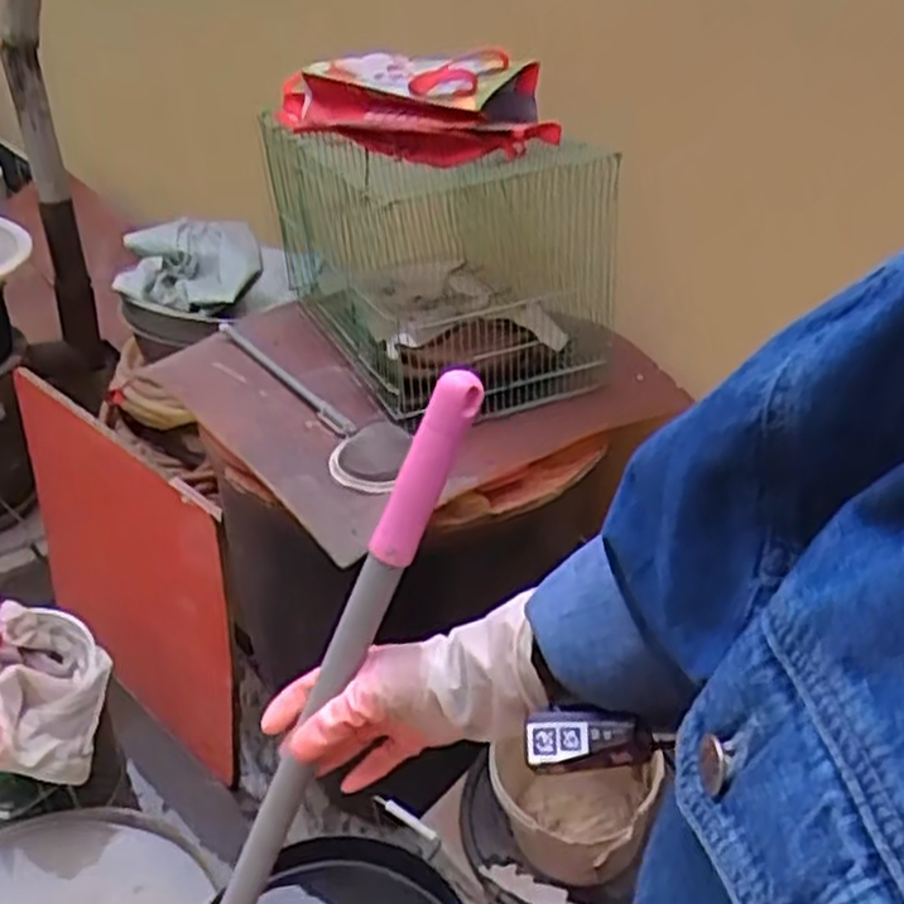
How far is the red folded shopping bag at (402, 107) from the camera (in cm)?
123.3
